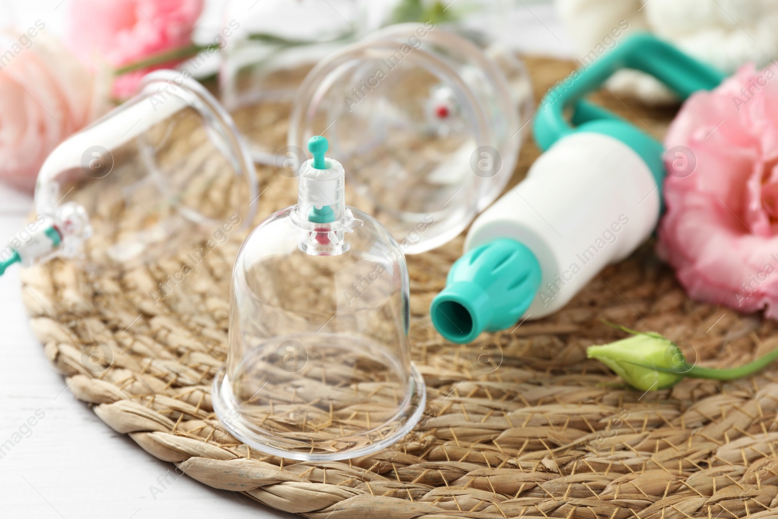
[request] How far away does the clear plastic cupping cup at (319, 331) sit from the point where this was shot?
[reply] 32.8 cm
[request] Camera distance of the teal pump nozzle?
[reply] 31.8 cm
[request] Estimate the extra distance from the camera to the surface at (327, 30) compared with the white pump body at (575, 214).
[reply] 9.7 cm
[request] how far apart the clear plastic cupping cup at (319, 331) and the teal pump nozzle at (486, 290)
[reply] 4.4 cm
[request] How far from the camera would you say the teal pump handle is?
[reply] 36.9 cm
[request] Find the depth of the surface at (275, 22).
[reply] 42.5 cm
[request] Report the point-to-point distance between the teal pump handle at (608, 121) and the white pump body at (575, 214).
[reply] 4.4 cm
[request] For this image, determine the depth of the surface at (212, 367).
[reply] 32.8 cm
